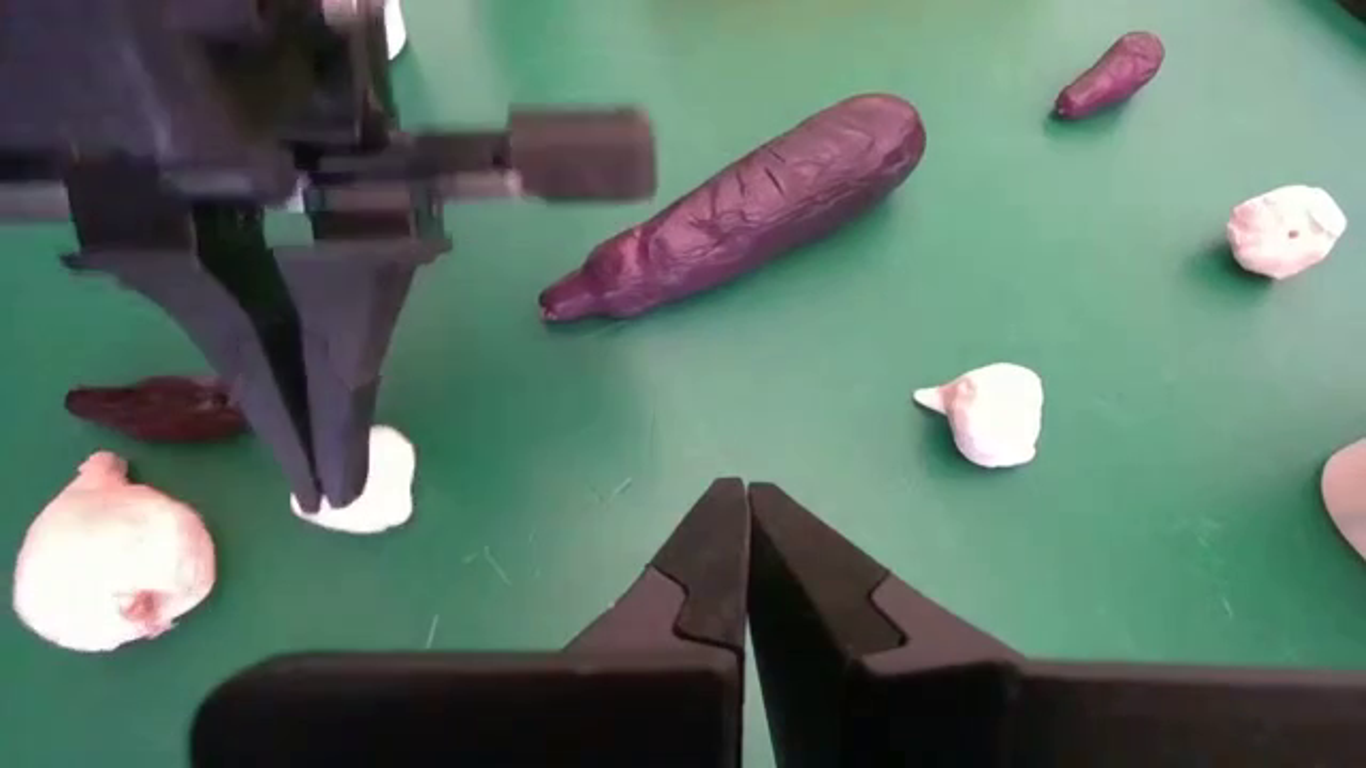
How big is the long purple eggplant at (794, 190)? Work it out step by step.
Actual span ~ 14.8 cm
Edge pixels: (583, 317), (918, 116)
Apparent span = sqrt((918 - 583)**2 + (317 - 116)**2) = 391 px
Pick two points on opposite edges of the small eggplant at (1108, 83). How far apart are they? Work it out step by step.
Actual span ~ 5.3 cm
Edge pixels: (1068, 119), (1157, 39)
Apparent span = sqrt((1157 - 1068)**2 + (119 - 39)**2) = 120 px
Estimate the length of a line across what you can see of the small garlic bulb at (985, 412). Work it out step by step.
Actual span ~ 3.3 cm
Edge pixels: (970, 371), (1005, 465)
Apparent span = sqrt((1005 - 970)**2 + (465 - 371)**2) = 100 px
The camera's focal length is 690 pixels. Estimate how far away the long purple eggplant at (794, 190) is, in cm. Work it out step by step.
Distance = focal length * actual span / apparent span = 690 * 14.8 / 391 = 26.1 cm
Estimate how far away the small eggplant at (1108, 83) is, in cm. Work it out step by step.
Distance = focal length * actual span / apparent span = 690 * 5.3 / 120 = 30.5 cm
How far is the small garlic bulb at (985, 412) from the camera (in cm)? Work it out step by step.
Distance = focal length * actual span / apparent span = 690 * 3.3 / 100 = 22.8 cm
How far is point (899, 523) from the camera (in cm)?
22.6
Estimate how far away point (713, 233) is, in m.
0.243
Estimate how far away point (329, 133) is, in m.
0.146
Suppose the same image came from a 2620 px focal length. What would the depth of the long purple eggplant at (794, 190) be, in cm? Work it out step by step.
Distance = focal length * actual span / apparent span = 2620 * 14.8 / 391 = 99.2 cm
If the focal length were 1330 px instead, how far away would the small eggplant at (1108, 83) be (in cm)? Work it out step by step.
Distance = focal length * actual span / apparent span = 1330 * 5.3 / 120 = 58.7 cm
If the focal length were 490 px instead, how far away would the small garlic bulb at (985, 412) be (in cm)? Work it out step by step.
Distance = focal length * actual span / apparent span = 490 * 3.3 / 100 = 16.2 cm
